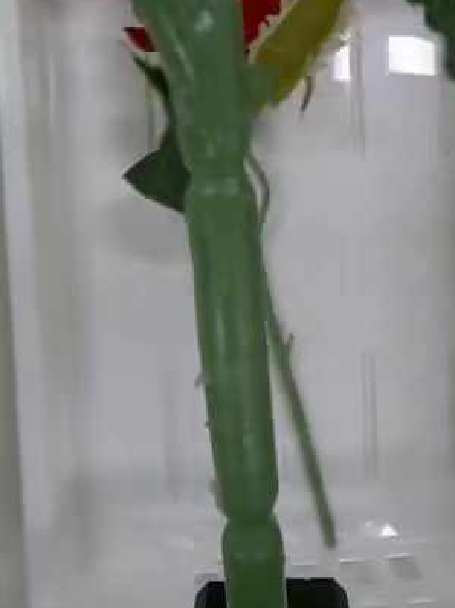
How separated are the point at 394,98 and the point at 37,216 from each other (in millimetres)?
196

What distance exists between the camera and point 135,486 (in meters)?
0.324

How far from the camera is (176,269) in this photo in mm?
318

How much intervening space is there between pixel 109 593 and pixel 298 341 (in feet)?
0.520

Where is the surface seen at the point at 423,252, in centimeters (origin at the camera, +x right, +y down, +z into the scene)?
(10.7, -2.8, 32.2)

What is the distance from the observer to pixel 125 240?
0.318 m

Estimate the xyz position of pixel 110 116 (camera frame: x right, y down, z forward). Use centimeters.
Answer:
(-6.1, -9.8, 31.5)

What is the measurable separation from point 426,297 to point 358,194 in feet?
0.220

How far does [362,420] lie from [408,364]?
4.0 cm

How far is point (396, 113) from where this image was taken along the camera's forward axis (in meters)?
0.318

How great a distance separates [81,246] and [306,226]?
0.119 meters

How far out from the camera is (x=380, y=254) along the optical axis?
322 millimetres

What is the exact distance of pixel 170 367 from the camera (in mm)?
320

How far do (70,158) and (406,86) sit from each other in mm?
183

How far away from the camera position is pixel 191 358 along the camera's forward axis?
319 millimetres

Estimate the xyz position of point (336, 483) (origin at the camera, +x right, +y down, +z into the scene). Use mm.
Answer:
(59, 97, 324)

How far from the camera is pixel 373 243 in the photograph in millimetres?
321

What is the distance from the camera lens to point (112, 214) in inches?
12.51
